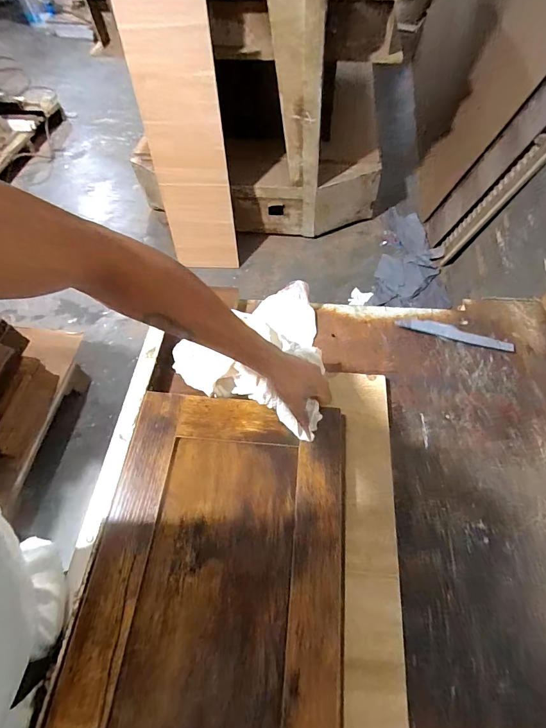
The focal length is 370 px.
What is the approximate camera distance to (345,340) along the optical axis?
0.676m

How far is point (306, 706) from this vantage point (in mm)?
402

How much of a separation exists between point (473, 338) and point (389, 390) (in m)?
0.195

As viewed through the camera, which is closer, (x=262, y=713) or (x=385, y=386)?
(x=262, y=713)

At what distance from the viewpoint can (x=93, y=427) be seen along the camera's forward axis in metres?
1.544

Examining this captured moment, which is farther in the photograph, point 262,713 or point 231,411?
point 231,411

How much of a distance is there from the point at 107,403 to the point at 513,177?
6.257 feet

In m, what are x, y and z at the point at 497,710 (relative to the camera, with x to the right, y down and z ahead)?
(0.259, 0.396, 0.433)

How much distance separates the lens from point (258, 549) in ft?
1.582

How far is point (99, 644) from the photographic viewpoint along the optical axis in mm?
438

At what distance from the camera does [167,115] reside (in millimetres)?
1378

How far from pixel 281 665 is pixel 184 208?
65.41 inches

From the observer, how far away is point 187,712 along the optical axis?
411 mm

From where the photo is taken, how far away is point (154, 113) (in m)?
1.385

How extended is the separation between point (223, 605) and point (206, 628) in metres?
0.028

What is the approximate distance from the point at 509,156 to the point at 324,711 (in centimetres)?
197.4

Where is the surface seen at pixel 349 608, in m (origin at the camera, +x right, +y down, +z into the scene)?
(0.098, 0.305, 0.473)

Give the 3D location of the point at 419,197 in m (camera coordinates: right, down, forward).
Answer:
(0.844, -0.961, 2.005)

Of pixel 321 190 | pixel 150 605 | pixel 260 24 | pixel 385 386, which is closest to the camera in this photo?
pixel 150 605

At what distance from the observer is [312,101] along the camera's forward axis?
4.420ft

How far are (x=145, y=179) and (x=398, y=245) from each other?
1354 mm

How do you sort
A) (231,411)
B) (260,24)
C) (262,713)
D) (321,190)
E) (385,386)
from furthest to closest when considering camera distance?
(321,190)
(260,24)
(385,386)
(231,411)
(262,713)

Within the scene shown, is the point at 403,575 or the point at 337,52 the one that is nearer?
the point at 403,575
